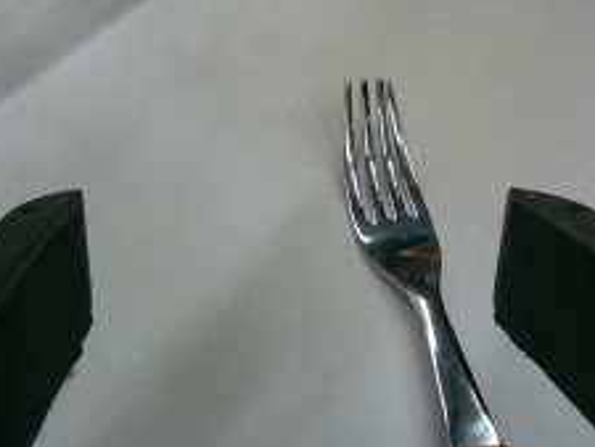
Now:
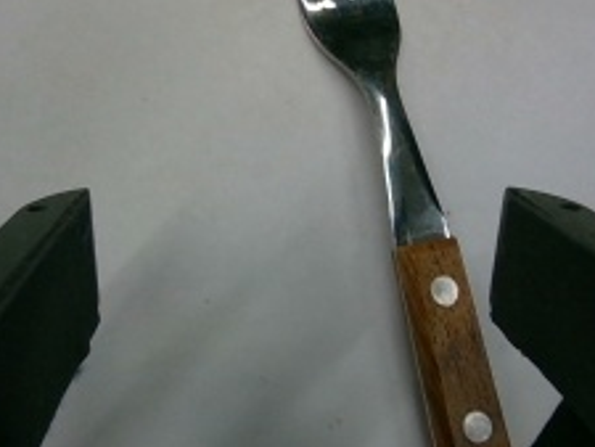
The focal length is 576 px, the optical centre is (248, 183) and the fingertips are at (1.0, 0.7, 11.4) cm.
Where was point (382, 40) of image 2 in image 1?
[426, 260]
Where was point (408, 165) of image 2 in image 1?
[459, 376]
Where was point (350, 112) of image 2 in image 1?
[402, 323]
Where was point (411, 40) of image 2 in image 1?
[449, 258]
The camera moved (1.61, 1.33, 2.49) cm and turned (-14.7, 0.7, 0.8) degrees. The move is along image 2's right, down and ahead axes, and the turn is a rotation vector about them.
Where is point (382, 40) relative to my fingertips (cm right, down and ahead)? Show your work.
In image 1: (426, 260)
Lens distortion: small
With the camera's turn undone = (426, 260) rotated by (14.7, -0.7, -0.8) degrees = (418, 109)
Shift in y = 109 - 40 = 69 px
Pixels from centre = 109 - 183 = -74 px
Depth = (focal length × move down - pixels from centre × move ahead) / shift = (576 × 1.33 - (-74) × 2.49) / 69 = (766.08 - (-184.26)) / 69 = 950.34 / 69 = 13.8 cm
Right of the camera = (x - centre x) × depth / focal length = (382 - 248) × 13.8 / 576 = 3.2 cm
Down from the camera = (y - centre y) × depth / focal length = (40 - 183) × 13.8 / 576 = -3.4 cm
From the fingertips = (right, down, depth) - fingertips = (3.2, -3.4, 13.8) - (1.0, 0.7, 11.4) = (2.2, -4.1, 2.4) cm
Is that point where the fingertips would close? no
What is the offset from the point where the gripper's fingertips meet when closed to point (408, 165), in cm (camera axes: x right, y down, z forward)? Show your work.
In image 1: (459, 376)
Lens distortion: small
With the camera's turn undone = (459, 376) rotated by (14.7, -0.7, -0.8) degrees = (442, 218)
Shift in y = 218 - 165 = 53 px
Pixels from centre = 218 - 183 = 35 px
Depth = (focal length × move down - pixels from centre × move ahead) / shift = (576 × 1.33 - 35 × 2.49) / 53 = (766.08 - 87.15) / 53 = 678.93 / 53 = 12.8 cm
Right of the camera = (x - centre x) × depth / focal length = (408 - 248) × 12.8 / 576 = 3.6 cm
Down from the camera = (y - centre y) × depth / focal length = (165 - 183) × 12.8 / 576 = -0.4 cm
From the fingertips = (right, down, depth) - fingertips = (3.6, -0.4, 12.8) - (1.0, 0.7, 11.4) = (2.6, -1.1, 1.4) cm
Is that point where the fingertips would close? no
